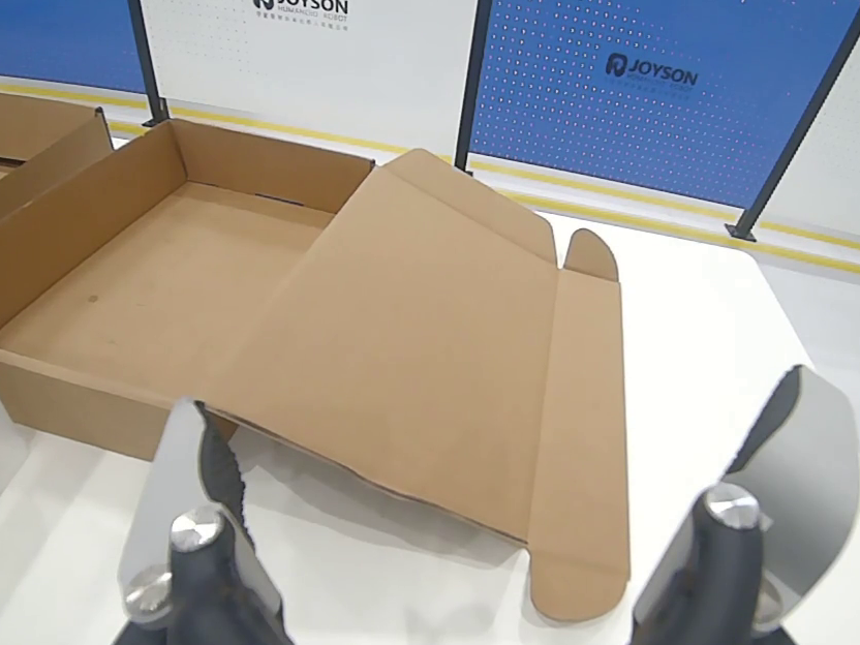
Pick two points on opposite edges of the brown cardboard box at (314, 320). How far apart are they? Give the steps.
Real span ≈ 48.5 cm
Edges: (18, 211), (625, 435)
Span in the image = √((625 - 18)² + (435 - 211)²) = 647 px
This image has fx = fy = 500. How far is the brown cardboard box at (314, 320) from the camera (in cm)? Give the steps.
Depth = focal length · real span / span in the image = 500 · 48.5 / 647 = 37.5 cm
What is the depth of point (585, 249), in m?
0.505
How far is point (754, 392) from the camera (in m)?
0.432
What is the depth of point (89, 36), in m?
2.106
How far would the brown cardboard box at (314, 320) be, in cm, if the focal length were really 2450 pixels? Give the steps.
Depth = focal length · real span / span in the image = 2450 · 48.5 / 647 = 183.7 cm
